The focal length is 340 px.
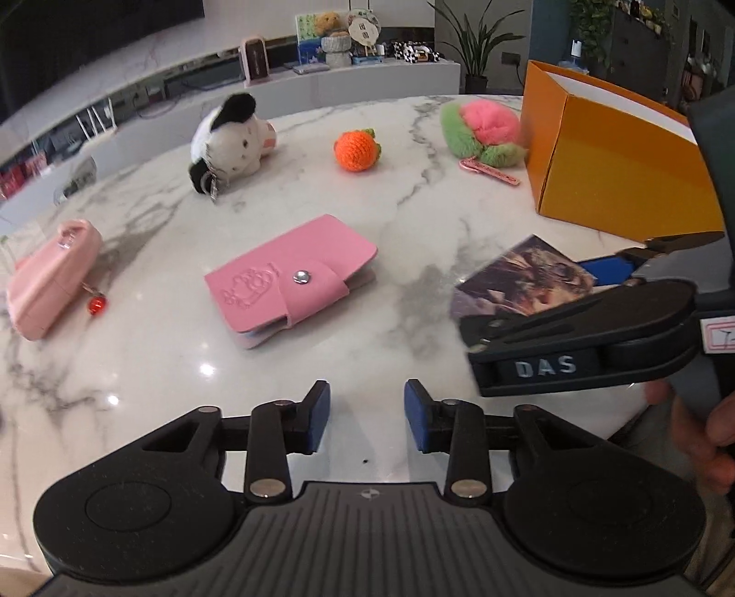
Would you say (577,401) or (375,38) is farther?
(375,38)

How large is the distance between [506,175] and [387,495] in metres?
0.33

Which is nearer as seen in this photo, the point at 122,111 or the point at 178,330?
the point at 178,330

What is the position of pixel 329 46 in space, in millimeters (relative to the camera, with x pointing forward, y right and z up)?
(1212, -187, 1184)

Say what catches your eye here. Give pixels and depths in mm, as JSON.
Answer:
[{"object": "metal snap", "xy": [304, 277], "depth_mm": 193}]

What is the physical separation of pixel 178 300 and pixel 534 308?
233mm

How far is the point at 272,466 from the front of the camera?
7.0 cm

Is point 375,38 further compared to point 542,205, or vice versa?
point 375,38

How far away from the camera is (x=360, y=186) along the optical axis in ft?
1.00

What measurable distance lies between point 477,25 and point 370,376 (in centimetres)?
218.2

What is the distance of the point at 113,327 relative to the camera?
20.6 cm

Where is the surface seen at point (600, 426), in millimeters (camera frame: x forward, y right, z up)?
(148, 126, -65)

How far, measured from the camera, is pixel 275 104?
123.5 centimetres

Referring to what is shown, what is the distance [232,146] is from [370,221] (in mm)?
161

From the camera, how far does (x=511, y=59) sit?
1676mm

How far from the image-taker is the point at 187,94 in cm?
122.8

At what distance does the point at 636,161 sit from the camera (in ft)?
0.64

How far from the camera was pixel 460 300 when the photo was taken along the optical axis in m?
0.18
